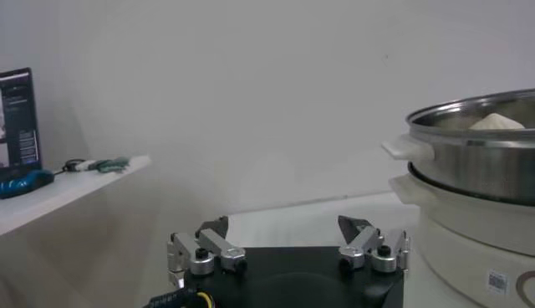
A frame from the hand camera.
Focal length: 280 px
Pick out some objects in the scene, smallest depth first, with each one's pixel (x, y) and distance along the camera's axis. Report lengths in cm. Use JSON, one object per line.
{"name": "white electric steamer pot", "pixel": [474, 192], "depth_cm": 28.9}
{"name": "metal steamer basket", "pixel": [440, 150], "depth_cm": 31.4}
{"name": "blue computer mouse", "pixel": [34, 180], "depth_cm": 45.6}
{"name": "black computer monitor", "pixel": [19, 139], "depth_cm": 62.7}

